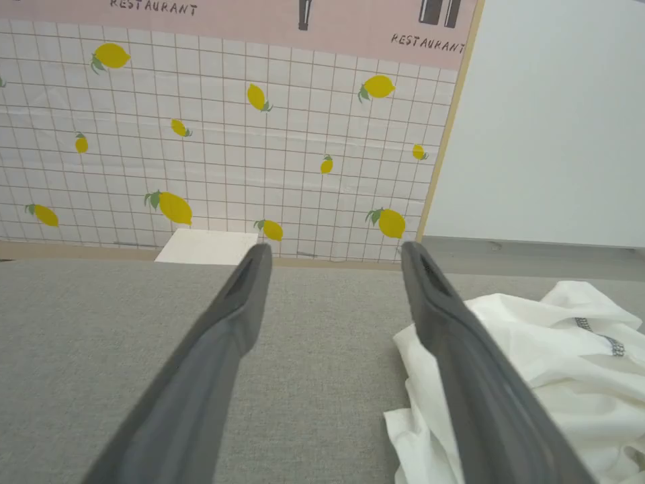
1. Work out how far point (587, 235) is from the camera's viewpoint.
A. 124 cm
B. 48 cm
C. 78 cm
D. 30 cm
A
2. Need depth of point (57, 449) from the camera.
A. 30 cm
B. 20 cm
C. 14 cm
B
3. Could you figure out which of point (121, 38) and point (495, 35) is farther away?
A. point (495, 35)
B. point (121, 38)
A
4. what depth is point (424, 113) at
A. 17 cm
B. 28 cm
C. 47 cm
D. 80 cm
D
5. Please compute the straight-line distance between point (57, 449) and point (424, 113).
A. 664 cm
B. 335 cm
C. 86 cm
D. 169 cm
C
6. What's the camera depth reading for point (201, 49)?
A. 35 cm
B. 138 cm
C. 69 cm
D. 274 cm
C
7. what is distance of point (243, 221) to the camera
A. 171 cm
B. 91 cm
B
